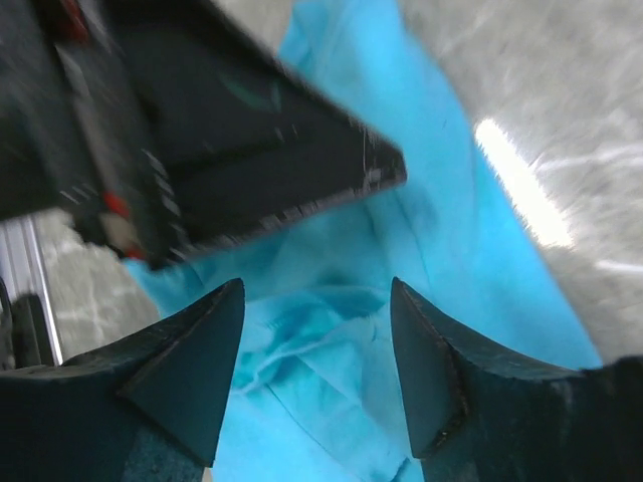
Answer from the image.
1. Is point <477, 211> at less than 0.09 m from the camera? True or false?
False.
2. I'm trying to figure out if point <67, 172> or point <308, 34> is closer to the camera. Which? Reply in plain English.
Point <67, 172> sits closer.
3. Please report the distance between the lens and point <147, 183>. Reply in plain English.
Approximately 0.09 m.
4. I'd like the distance from the camera to point <619, 224>. Reply in plain English.
About 0.16 m from the camera.
5. Point <453, 62> vs point <22, 379>: is the first one nearer the camera? True or false?
False.
6. Please estimate how far point <619, 224> lies from point <477, 211>. Reply in plain English.
It comes to 0.05 m.
